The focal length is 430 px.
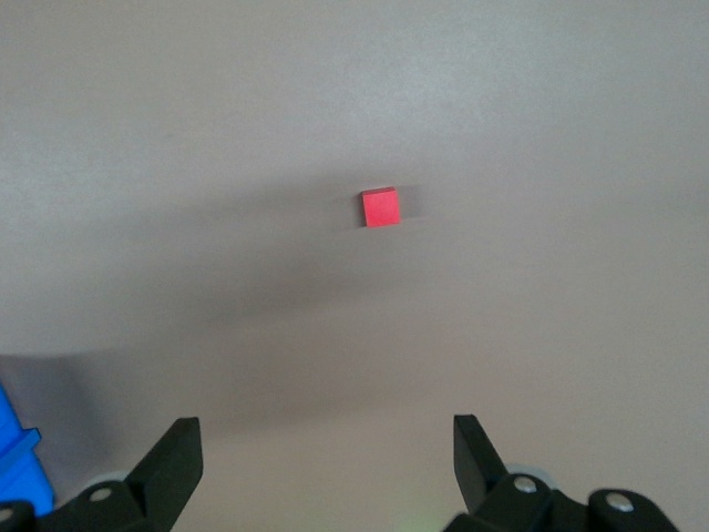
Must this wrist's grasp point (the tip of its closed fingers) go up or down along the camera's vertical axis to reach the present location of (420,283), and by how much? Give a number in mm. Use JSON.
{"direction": "up", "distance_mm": 42}

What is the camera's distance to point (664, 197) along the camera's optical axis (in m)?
0.476

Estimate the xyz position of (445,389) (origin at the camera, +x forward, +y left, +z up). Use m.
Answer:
(0.548, -0.114, -0.156)

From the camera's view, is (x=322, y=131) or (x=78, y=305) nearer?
(x=322, y=131)

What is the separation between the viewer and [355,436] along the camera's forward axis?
56.9 cm

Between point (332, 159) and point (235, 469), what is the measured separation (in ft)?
1.429

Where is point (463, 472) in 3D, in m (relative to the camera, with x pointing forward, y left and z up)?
(0.132, -0.033, -0.064)

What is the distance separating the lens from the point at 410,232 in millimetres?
489

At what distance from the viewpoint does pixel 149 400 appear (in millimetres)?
554

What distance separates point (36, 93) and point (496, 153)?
492mm

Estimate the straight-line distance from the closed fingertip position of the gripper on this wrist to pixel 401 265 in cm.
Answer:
34.8

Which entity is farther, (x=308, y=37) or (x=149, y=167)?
(x=149, y=167)

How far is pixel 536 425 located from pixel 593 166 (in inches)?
13.15

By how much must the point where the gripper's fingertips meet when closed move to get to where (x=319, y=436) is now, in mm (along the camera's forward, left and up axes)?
(405, 39, -164)

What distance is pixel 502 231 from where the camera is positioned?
1.600ft

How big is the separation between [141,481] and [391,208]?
368mm

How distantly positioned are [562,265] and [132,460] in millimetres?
615

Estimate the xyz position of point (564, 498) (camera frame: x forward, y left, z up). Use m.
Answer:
(0.107, -0.052, -0.058)

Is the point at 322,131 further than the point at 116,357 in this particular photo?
No

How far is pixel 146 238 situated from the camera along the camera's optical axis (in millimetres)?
491

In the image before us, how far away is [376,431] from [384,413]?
3.0 cm

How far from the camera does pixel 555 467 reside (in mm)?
583

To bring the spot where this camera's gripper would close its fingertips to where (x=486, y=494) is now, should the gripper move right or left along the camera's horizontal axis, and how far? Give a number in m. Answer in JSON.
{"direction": "right", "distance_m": 0.045}

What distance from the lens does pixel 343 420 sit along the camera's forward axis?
1.843ft

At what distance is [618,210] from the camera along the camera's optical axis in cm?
48.0
